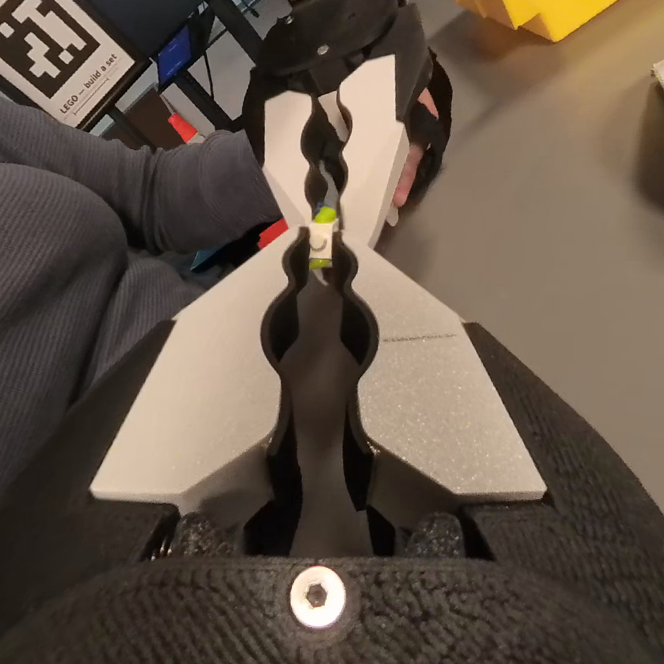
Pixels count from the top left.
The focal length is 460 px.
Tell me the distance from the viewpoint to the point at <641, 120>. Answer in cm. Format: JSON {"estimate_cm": 20}
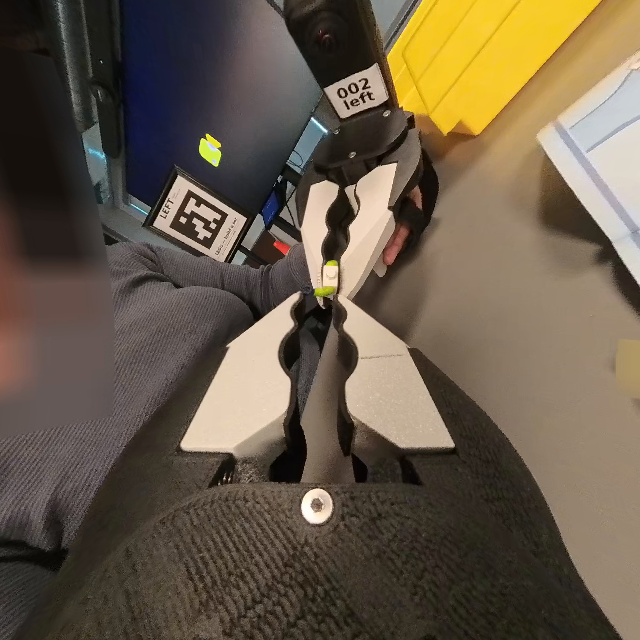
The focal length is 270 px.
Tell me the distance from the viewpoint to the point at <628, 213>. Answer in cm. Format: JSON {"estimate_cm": 10}
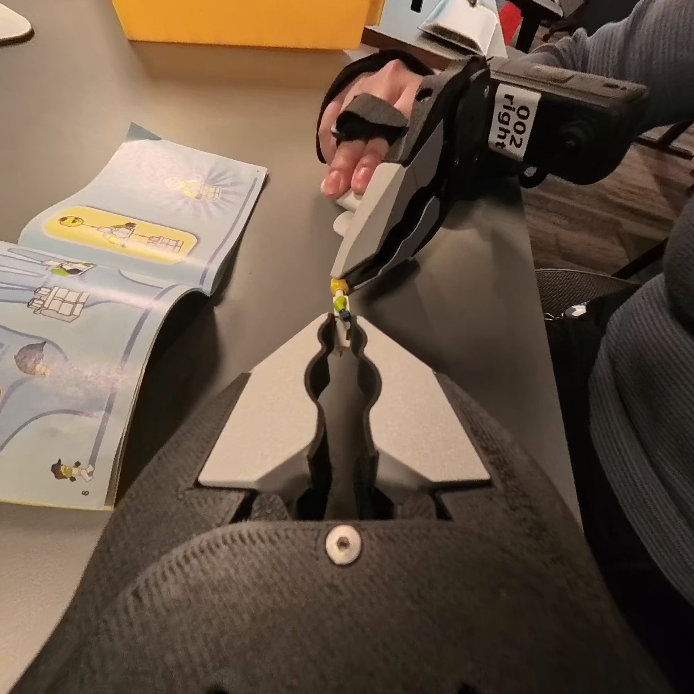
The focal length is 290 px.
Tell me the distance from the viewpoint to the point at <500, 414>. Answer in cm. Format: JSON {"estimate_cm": 18}
